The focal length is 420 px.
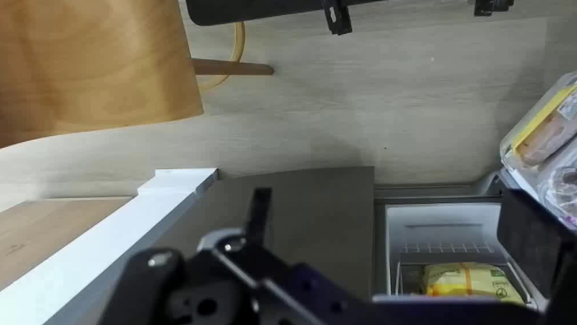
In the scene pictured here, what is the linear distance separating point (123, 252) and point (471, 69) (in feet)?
3.419

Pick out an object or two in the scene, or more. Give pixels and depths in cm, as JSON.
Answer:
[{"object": "white wall", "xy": [86, 254], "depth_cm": 105.4}, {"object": "chair", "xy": [66, 47], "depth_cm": 76.3}]

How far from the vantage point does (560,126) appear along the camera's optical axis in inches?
34.31

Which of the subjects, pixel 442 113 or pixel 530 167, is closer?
pixel 530 167

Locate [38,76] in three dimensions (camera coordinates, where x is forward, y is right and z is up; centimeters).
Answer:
(79.6, -46.2, 16.0)

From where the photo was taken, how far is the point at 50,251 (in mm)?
1228

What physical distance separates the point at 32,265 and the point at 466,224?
1.180 m

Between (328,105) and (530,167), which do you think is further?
(328,105)

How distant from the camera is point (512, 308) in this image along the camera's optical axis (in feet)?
0.303

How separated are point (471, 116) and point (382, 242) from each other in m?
0.502

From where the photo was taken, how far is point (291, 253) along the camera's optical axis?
86.8 cm

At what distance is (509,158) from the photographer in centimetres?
97.6

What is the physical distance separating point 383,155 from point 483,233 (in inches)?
14.23

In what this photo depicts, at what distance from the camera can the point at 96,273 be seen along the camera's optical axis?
3.105ft

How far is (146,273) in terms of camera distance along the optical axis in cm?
10.4

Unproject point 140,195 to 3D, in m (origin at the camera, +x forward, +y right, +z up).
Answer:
(1.428, -0.492, -0.110)

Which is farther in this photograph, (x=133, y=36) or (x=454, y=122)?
(x=454, y=122)

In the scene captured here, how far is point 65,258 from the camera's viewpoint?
1.050 m
